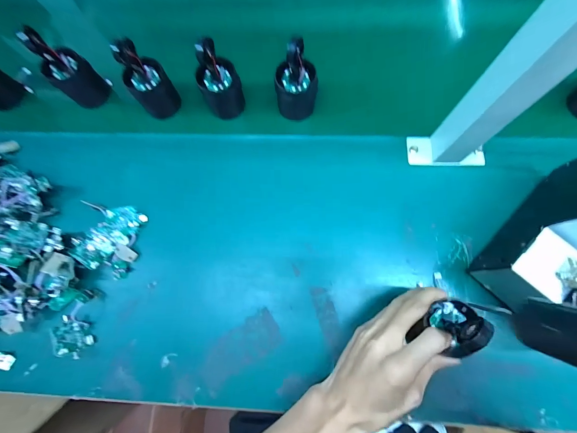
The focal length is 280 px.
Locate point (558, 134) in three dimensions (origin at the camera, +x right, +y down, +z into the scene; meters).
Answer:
(0.405, -0.122, 0.417)

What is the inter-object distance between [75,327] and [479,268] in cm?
48.4

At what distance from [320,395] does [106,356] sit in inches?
10.41

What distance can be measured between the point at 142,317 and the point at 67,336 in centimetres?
8.0

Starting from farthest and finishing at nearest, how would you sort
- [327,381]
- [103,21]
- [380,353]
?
1. [103,21]
2. [327,381]
3. [380,353]

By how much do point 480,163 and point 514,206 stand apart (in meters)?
0.069

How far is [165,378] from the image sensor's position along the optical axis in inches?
12.96

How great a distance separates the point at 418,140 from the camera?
382 millimetres

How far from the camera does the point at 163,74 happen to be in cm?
38.6

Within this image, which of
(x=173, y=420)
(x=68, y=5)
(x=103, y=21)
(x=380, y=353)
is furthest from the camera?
(x=103, y=21)

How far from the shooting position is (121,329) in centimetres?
34.9

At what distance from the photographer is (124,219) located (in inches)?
14.27

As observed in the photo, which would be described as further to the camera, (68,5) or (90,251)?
(68,5)

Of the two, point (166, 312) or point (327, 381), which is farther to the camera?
point (166, 312)

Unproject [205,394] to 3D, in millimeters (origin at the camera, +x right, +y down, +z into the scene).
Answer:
(-97, 207, 324)

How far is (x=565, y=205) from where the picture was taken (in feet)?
1.067

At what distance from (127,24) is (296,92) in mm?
1033

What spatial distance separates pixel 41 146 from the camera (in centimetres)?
42.3

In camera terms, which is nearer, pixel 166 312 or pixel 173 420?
pixel 166 312

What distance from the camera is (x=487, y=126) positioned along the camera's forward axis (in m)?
0.290

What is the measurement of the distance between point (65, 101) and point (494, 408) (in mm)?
730

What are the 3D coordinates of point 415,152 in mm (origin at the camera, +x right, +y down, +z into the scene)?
(173, -87, 380)

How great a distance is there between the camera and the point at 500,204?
363mm
